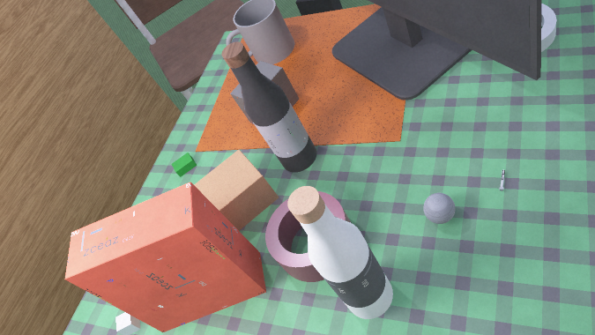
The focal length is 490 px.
Range to the bottle @ column 341, row 256 (cm)? 47.7
Distance of the block @ column 183, row 165 from the lens (cm)? 85.1
please estimate depth for the spot at column 114, row 231
Report lengths in cm. 56.5
How far would I have to move to get from the spot at column 128, row 253 to the box @ column 167, row 260 in a straight line (cm)? 4.4
What's the range from the camera to the box @ column 167, row 260 (cm)? 56.3
How far apart are the bottle @ column 341, row 256 and the block @ column 183, row 165 in real space, point to point (cm)? 45.3
